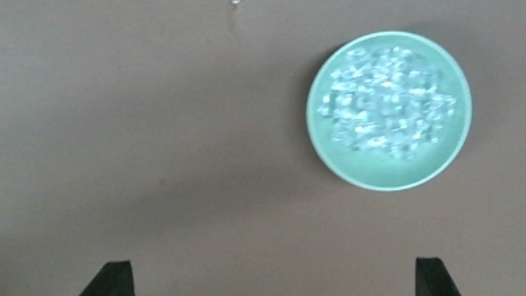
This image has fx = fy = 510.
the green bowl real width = 14 centimetres
